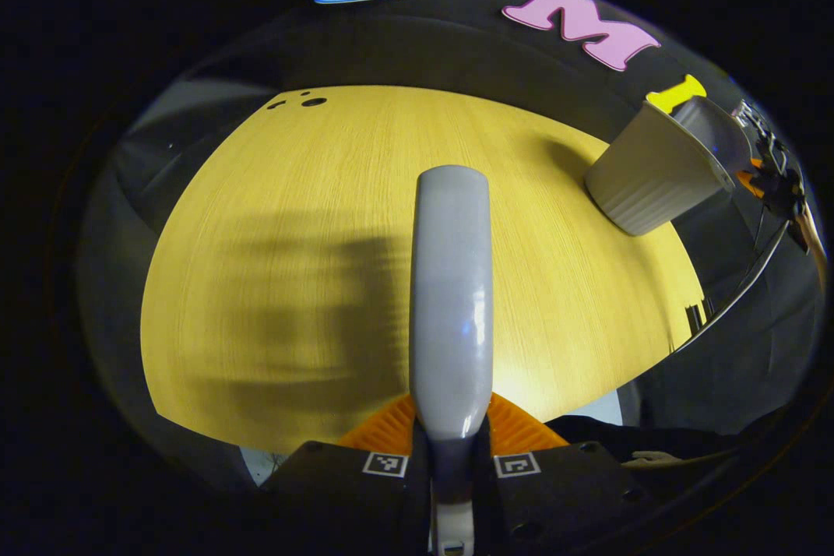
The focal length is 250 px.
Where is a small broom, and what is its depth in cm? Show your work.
Position in the image: (451, 299)
Edge pixels: (410, 360), (492, 360)
Size in pixels = 492 - 410 = 82 px
True size ~ 3.2 cm
Distance from the camera = focal length * true size / size in pixels = 250 * 3.2 / 82 = 9.8 cm
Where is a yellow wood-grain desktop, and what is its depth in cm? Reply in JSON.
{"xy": [282, 229], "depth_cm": 19.1}
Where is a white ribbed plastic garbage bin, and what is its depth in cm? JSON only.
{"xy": [652, 186], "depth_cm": 23.9}
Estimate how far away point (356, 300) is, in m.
0.188
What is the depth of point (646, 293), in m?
0.304
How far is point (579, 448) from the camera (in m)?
0.058
